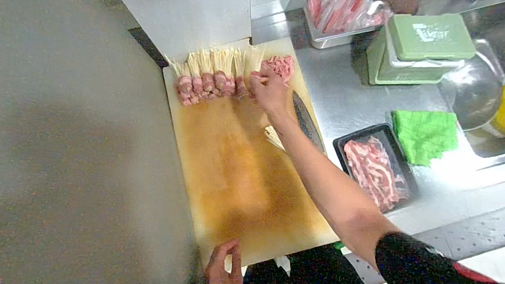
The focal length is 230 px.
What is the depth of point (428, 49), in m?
0.533
